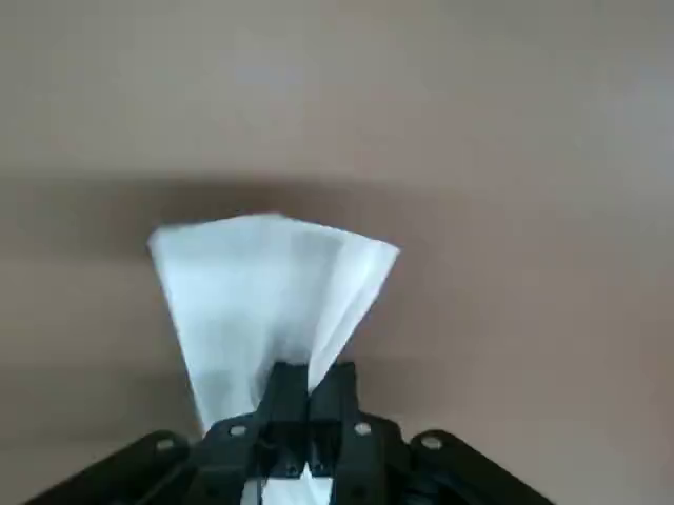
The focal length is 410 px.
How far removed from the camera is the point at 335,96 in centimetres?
14.9

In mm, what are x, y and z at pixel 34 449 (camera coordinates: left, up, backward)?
(124, -78, -163)

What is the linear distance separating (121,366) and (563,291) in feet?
0.64

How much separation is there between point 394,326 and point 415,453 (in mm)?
85

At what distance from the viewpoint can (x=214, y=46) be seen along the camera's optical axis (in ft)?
0.45

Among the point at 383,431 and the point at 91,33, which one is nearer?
the point at 383,431

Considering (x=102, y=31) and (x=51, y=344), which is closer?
(x=102, y=31)

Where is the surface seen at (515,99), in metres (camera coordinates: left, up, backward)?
(-0.070, 0.063, -0.162)

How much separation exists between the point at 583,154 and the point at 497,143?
0.04 meters

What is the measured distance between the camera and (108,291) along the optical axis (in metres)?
0.15

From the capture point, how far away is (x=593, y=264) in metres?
0.19

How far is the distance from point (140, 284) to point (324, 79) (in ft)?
0.34

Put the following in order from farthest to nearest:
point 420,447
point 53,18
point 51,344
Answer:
1. point 51,344
2. point 53,18
3. point 420,447

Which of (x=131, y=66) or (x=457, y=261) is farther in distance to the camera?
(x=457, y=261)

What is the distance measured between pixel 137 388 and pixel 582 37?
0.23 meters

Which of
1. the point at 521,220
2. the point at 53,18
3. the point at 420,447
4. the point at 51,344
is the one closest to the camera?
the point at 420,447

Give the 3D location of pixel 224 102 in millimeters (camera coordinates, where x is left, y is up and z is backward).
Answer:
(41, 54, -143)

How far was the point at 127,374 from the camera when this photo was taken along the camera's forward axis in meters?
0.16

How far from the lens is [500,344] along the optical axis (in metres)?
0.19

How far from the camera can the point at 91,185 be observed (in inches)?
5.58

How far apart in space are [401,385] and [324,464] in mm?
80

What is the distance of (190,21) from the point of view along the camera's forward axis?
134 mm

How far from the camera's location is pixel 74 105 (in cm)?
13.5
